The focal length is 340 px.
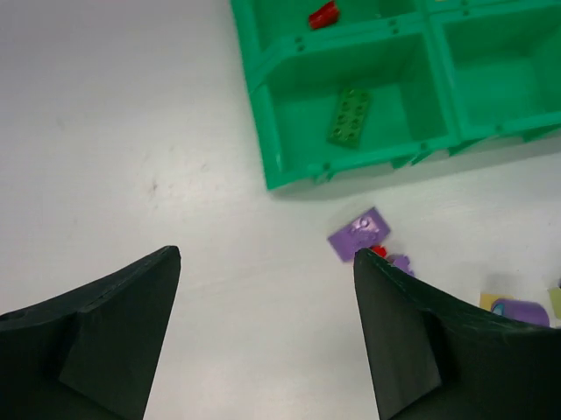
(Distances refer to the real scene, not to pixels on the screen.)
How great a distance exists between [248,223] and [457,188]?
0.234 metres

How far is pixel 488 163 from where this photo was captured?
1.246 feet

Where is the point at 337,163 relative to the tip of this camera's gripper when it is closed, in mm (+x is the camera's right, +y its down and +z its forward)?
(59, -63, 152)

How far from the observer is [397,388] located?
0.094m

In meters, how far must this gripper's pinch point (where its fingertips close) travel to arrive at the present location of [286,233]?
0.225

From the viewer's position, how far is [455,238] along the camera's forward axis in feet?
1.219

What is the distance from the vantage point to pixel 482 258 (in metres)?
0.369

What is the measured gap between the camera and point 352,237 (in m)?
0.353

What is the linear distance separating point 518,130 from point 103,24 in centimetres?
45.7

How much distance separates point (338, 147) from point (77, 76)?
31.4 cm

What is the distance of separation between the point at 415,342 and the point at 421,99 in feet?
1.037

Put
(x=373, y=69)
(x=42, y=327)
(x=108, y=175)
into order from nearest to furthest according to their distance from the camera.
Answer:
(x=42, y=327), (x=373, y=69), (x=108, y=175)

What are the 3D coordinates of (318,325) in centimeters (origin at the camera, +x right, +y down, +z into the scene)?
(4.4, 11.8, 36.4)

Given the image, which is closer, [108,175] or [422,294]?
[422,294]

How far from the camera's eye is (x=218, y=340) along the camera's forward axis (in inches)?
14.29

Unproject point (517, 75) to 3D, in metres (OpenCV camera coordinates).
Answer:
(0.275, -0.160, 0.387)

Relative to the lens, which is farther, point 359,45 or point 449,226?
point 449,226

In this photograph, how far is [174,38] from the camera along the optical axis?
399 millimetres

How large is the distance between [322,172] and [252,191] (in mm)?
102

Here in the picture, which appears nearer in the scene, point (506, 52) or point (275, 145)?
point (275, 145)

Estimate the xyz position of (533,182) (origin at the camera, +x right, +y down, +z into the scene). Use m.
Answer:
(0.286, -0.037, 0.377)

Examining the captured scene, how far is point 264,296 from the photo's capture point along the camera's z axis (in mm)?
367

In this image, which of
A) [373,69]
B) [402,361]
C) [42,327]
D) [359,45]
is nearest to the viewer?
[42,327]

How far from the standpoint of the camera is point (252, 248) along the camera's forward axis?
1.222ft

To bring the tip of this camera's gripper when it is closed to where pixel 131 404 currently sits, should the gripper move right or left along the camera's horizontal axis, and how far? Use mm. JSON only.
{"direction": "left", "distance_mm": 38}

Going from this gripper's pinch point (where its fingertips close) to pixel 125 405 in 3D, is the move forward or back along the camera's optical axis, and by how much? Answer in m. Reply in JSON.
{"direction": "back", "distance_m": 0.051}

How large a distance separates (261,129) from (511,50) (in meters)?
0.299
